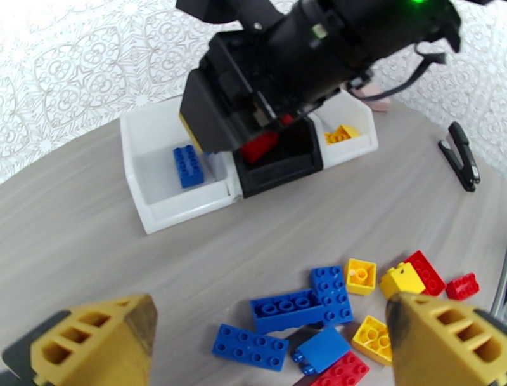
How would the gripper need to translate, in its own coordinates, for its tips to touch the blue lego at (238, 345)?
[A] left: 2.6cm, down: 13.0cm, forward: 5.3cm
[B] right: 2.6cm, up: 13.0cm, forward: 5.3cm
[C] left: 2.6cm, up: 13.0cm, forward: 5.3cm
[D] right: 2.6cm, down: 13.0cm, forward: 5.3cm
A
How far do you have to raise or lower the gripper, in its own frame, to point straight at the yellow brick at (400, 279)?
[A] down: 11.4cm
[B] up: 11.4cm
A
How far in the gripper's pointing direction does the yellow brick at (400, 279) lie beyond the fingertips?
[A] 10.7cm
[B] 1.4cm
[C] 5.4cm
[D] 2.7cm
A
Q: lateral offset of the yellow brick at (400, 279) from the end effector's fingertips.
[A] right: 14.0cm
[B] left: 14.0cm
A
